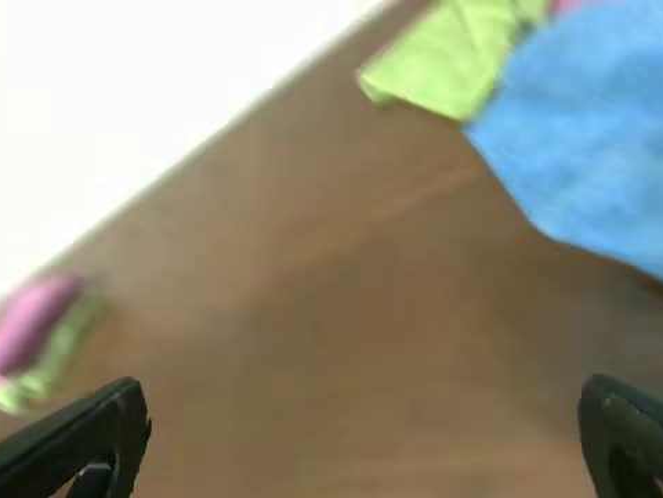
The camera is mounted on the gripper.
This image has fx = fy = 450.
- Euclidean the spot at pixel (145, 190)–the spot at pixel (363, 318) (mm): 559
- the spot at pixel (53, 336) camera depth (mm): 566
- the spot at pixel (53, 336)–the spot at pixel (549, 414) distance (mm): 575
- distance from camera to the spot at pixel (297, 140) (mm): 494
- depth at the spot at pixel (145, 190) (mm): 734
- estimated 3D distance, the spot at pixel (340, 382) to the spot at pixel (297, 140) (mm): 297
